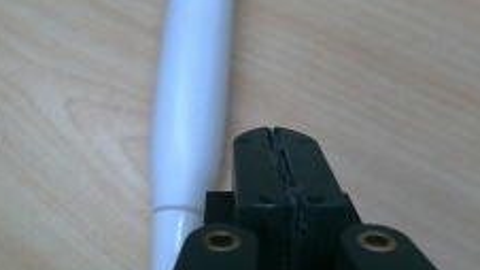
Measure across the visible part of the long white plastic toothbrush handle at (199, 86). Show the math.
True size ≈ 2.5 cm
Endpoints: (155, 82), (227, 89)
Size in pixels = √((227 − 155)² + (89 − 82)²) = 72 px
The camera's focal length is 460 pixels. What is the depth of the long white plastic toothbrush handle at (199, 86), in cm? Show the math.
Distance from the camera = focal length × true size / size in pixels = 460 × 2.5 / 72 = 16.0 cm
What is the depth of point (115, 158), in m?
0.162
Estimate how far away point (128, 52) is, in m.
0.182
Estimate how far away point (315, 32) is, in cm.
17.9
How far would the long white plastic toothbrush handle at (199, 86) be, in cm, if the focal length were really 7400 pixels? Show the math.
Distance from the camera = focal length × true size / size in pixels = 7400 × 2.5 / 72 = 256.9 cm
